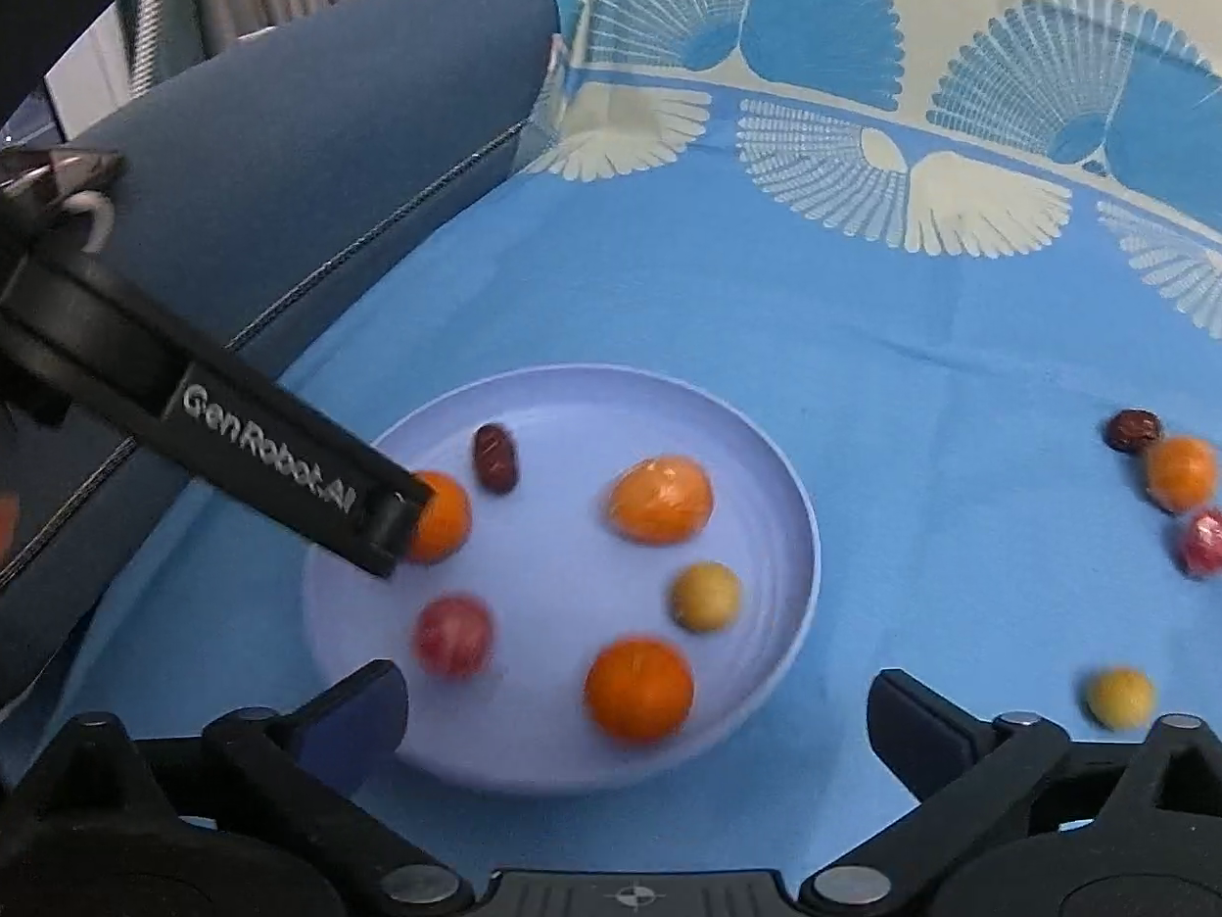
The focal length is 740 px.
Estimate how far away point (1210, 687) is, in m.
0.231
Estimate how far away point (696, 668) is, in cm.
25.4
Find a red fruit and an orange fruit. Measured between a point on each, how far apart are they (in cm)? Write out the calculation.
Red fruit: pixel (450, 641), depth ≈ 24.6 cm
Orange fruit: pixel (641, 681), depth ≈ 23.1 cm
Difference across the image ≈ 6.7 cm
Depth difference = 24.6 - 23.1 = 1.5 cm
Total distance = √(difference across the image² + depth difference²) = √(6.7² + 1.5²) = 6.9 cm
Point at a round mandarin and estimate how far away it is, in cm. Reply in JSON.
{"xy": [1180, 464], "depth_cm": 28.0}
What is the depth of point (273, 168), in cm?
33.2
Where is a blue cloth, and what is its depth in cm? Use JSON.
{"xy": [935, 398], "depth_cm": 35.0}
